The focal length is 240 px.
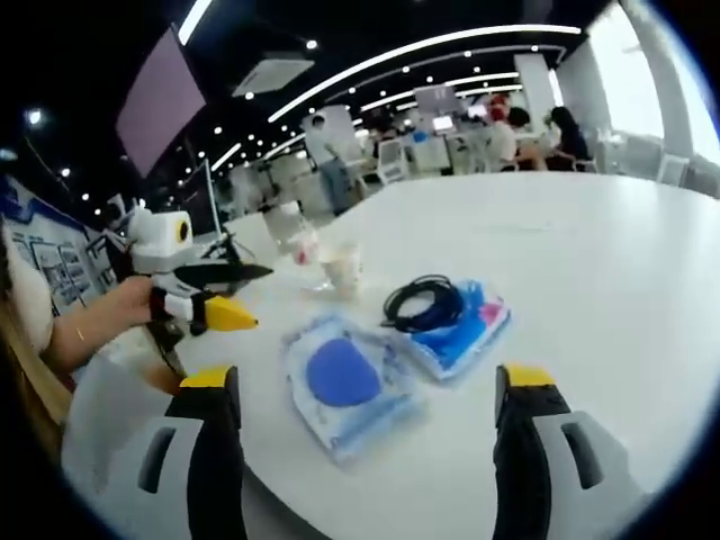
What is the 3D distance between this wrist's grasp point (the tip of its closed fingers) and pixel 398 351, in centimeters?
15.1

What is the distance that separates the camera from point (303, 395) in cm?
24.0

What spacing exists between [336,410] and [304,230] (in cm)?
30.8

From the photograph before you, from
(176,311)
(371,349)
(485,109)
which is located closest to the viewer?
(176,311)

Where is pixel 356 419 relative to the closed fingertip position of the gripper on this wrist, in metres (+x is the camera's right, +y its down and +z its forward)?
(-0.020, 0.095, 0.071)

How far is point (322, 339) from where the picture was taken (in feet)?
1.05

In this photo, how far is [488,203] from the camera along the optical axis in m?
0.60

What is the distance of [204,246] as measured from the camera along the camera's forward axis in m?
0.60

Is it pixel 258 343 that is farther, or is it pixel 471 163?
pixel 471 163

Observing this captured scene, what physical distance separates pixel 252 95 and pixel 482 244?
4.36 metres

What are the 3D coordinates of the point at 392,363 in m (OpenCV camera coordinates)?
(0.031, 0.112, 0.254)

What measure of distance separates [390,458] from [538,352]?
0.615 feet

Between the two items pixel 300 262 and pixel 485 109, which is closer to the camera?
pixel 300 262

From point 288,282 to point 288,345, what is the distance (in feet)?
0.81

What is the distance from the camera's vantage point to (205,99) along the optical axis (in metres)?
0.39

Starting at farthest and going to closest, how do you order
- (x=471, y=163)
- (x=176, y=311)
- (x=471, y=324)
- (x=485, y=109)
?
(x=485, y=109) → (x=471, y=163) → (x=471, y=324) → (x=176, y=311)

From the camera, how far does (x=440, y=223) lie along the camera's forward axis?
1.896ft

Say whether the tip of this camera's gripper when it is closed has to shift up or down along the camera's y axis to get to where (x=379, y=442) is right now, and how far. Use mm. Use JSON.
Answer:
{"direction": "down", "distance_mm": 111}

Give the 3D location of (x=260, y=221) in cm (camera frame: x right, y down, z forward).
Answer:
(-96.0, -40.8, 202.6)

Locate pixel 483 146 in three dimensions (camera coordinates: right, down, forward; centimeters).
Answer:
(117.3, -117.9, 195.4)

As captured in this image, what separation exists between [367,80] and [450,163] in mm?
2825

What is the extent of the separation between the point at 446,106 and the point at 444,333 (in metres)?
3.43

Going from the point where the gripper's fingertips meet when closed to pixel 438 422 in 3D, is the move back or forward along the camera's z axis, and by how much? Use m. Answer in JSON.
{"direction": "forward", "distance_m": 0.054}

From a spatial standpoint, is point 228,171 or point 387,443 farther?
point 228,171

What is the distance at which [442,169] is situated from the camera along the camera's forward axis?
12.538 ft

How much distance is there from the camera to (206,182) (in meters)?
0.56

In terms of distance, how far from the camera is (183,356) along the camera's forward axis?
38.4cm
